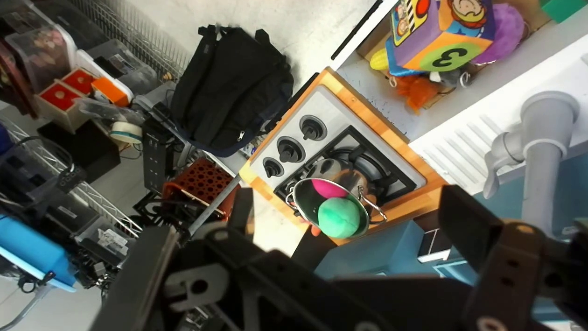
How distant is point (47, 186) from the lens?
41.25 inches

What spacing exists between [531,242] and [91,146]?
1.587 meters

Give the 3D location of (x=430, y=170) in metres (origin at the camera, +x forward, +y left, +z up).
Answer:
(0.521, -0.208, -0.007)

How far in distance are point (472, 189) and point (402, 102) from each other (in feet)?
0.539

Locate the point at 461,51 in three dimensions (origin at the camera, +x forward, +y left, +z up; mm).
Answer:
(377, -184, 126)

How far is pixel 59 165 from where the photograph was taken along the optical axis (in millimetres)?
1075

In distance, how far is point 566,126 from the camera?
332mm

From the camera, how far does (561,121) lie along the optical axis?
13.20 inches

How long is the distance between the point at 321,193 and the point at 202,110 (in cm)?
79.2

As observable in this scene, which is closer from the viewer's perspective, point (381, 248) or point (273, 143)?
point (381, 248)

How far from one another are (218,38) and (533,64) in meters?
1.085

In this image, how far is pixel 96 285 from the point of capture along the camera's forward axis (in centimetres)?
107.2

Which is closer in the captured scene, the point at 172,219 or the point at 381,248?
the point at 381,248

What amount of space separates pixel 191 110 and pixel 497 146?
41.05 inches

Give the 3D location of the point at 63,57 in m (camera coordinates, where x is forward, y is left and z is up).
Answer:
(1.381, 0.928, 0.435)

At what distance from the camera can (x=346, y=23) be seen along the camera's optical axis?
99.7 cm

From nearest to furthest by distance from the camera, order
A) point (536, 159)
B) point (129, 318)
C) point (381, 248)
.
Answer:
1. point (129, 318)
2. point (536, 159)
3. point (381, 248)

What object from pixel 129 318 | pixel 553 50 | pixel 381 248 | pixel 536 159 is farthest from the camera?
pixel 381 248

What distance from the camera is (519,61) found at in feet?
1.316

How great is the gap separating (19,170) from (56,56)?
562 millimetres

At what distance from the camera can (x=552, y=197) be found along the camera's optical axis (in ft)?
0.921

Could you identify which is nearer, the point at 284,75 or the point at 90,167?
the point at 284,75

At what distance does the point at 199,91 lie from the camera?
3.955 ft
